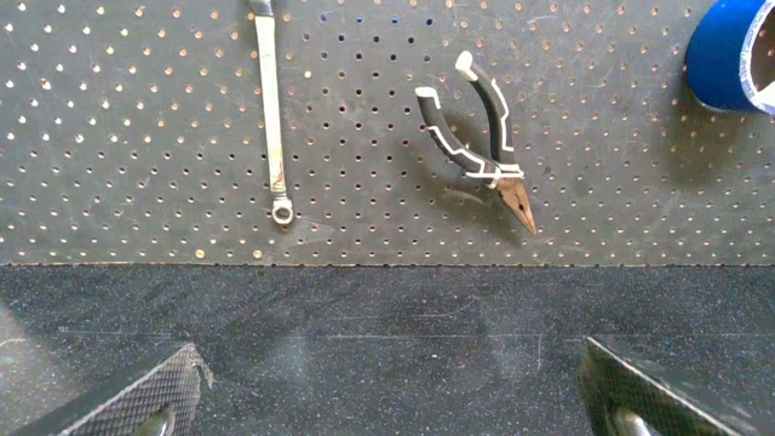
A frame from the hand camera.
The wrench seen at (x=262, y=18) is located 26.3 cm from the end effector's fingertips.
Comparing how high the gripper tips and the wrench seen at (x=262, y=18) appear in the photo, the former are lower.
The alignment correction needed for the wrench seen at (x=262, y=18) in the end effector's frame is 9.7 cm to the left and 7.8 cm up.
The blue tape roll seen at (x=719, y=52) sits 34.0 cm from the gripper's fingertips.
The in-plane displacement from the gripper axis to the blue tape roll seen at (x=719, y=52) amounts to 22.7 cm to the right and 5.6 cm up.
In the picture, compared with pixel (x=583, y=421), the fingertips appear higher.
